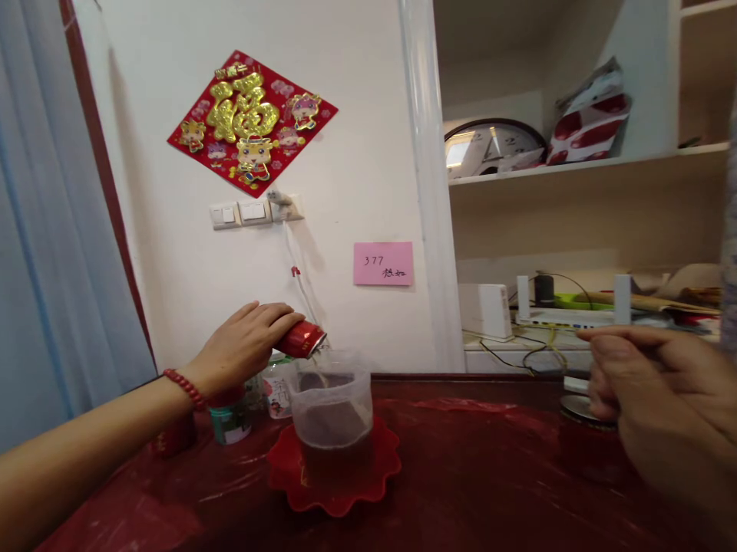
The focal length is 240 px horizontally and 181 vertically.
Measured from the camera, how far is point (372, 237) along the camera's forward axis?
0.588 metres

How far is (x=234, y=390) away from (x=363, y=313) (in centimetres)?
34.3

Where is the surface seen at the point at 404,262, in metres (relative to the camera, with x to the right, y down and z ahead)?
(0.081, -0.043, 0.594)

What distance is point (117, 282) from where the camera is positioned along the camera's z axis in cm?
56.5

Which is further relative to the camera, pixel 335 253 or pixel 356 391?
pixel 335 253

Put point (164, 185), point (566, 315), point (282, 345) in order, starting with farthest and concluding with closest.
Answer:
point (566, 315), point (164, 185), point (282, 345)

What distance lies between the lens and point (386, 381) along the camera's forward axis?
593mm

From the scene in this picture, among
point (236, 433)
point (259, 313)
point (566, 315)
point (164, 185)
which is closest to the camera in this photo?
point (259, 313)

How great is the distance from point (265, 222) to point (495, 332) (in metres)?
0.689

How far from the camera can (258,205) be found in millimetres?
580

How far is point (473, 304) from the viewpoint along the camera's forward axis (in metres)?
0.675

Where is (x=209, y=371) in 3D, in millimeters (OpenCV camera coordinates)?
(-168, 133, 234)

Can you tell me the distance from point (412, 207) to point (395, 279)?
0.727 feet

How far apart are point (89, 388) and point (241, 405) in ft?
1.555

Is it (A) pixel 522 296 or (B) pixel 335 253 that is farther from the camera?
(A) pixel 522 296

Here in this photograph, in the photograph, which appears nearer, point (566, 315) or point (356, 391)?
point (356, 391)

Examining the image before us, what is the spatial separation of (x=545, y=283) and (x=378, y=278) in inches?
25.18

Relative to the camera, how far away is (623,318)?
66.5cm

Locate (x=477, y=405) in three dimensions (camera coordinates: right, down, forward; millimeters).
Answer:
(208, 334, 510)

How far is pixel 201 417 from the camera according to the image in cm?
43.7

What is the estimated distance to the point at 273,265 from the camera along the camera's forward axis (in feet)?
1.971

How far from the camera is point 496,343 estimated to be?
0.623 m

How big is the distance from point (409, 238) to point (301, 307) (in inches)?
13.88
